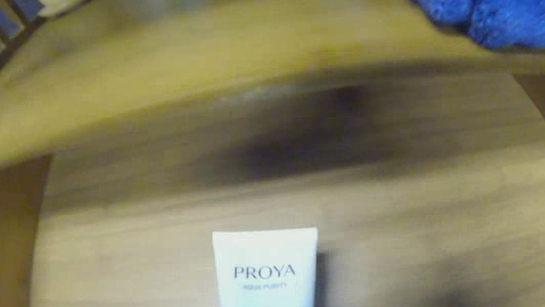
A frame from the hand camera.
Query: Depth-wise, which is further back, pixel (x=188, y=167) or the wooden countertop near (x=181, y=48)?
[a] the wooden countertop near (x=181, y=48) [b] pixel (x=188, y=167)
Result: [b] pixel (x=188, y=167)
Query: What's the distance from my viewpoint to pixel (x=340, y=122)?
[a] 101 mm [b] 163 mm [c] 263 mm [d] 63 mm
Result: [c] 263 mm
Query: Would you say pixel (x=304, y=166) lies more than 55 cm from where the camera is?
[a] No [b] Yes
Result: [a] No
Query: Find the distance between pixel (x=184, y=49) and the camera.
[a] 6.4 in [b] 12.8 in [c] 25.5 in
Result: [a] 6.4 in
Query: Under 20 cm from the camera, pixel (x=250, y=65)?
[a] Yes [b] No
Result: [a] Yes
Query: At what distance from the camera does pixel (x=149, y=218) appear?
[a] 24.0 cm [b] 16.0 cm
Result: [a] 24.0 cm
